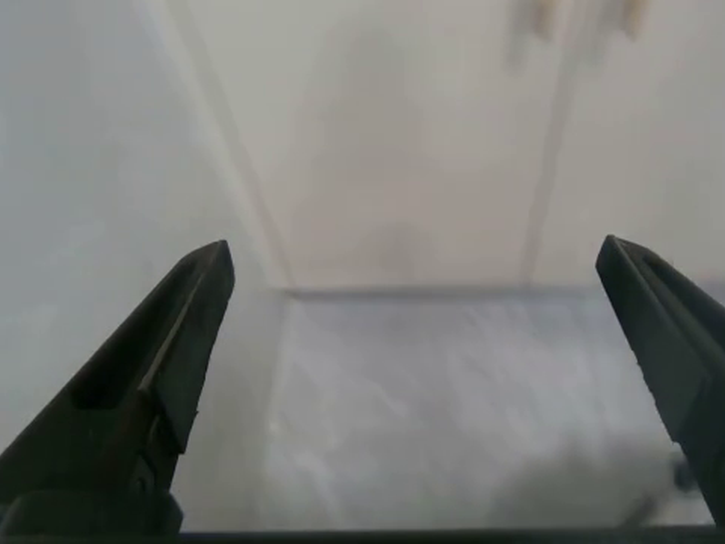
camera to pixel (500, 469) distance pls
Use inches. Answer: 29.7
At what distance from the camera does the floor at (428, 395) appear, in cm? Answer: 84.5
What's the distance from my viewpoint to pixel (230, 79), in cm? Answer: 55.7
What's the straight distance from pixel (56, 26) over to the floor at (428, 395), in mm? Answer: 702
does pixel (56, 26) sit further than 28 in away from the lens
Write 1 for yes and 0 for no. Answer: 0
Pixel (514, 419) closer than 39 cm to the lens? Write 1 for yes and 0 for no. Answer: 0
